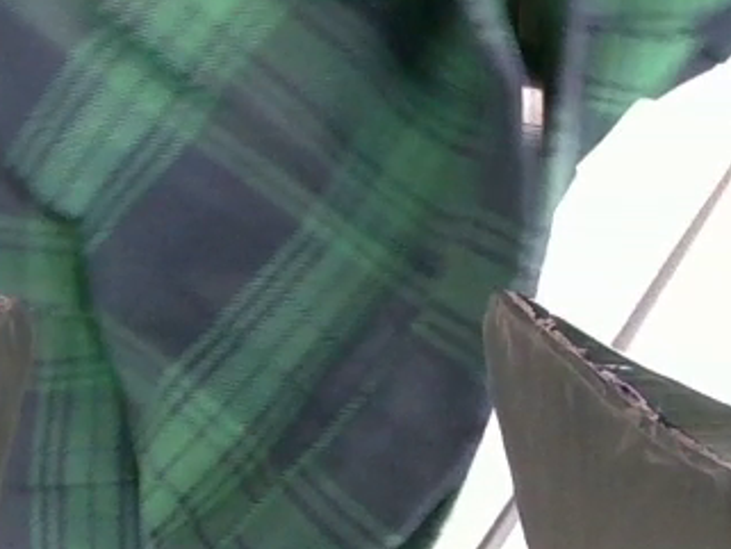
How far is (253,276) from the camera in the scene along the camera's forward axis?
253mm

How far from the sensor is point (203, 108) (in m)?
0.24

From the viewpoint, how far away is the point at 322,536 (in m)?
0.23

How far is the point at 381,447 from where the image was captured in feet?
0.77

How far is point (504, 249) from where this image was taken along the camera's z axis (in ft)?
0.80

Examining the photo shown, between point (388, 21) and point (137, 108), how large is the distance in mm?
79

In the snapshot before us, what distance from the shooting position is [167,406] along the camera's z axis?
9.88 inches

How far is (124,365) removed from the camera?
10.03 inches

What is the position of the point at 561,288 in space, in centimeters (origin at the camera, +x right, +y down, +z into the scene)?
(7.1, 0.5, 34.3)

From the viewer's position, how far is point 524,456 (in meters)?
0.13

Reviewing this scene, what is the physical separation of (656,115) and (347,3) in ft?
0.48

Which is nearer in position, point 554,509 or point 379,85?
point 554,509

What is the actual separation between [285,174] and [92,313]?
2.91 inches

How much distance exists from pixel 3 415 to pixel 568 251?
0.25 meters

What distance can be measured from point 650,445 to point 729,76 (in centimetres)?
29.1

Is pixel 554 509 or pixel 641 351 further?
pixel 641 351

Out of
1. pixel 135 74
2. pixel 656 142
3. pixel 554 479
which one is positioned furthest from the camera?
pixel 656 142

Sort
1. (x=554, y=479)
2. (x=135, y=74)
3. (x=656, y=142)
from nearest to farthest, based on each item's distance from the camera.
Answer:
1. (x=554, y=479)
2. (x=135, y=74)
3. (x=656, y=142)

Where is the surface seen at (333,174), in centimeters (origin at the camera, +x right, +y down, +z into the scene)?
(-1.0, -2.9, 25.2)

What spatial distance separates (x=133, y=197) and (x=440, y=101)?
0.312 feet

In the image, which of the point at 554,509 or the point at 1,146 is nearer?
the point at 554,509

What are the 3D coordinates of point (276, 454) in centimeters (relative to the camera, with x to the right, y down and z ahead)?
(-2.5, 4.9, 24.3)

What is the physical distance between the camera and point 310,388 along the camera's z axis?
0.817 feet
